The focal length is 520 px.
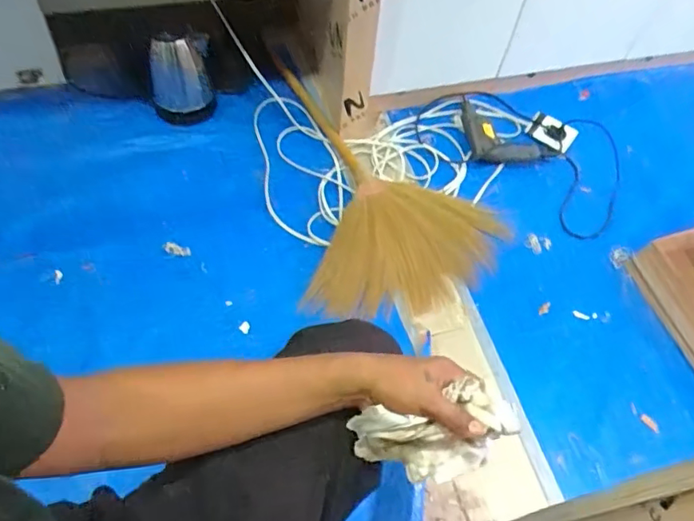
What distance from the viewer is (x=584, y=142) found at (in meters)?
1.388

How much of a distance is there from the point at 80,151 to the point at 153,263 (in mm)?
381

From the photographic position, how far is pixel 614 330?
1.149m

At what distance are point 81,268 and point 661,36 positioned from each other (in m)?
1.650

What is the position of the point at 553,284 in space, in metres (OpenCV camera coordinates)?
(0.483, 0.055, 1.221)

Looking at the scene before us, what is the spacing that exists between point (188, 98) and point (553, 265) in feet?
3.305

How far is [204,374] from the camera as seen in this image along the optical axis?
47.4cm

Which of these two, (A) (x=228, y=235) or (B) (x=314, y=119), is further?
(B) (x=314, y=119)

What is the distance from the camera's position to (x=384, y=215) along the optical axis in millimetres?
1251

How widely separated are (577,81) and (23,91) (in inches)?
62.11

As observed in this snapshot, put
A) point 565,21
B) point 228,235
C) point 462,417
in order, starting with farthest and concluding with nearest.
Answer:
point 565,21, point 228,235, point 462,417

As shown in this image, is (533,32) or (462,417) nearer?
(462,417)

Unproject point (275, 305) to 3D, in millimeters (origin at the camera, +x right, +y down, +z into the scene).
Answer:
(-151, 95, 1098)

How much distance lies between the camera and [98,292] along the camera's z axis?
113.6cm

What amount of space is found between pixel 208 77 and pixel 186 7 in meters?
0.218

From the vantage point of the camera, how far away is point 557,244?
4.170 ft

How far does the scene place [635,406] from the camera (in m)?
1.065

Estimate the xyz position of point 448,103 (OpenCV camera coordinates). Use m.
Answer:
(0.284, -0.439, 1.465)

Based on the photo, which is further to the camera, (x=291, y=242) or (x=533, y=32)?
(x=533, y=32)

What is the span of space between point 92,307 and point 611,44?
1.506 m

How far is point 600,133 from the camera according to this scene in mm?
1387

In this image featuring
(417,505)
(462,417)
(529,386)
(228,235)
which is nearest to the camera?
(462,417)

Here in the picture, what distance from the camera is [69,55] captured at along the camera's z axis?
1.441m
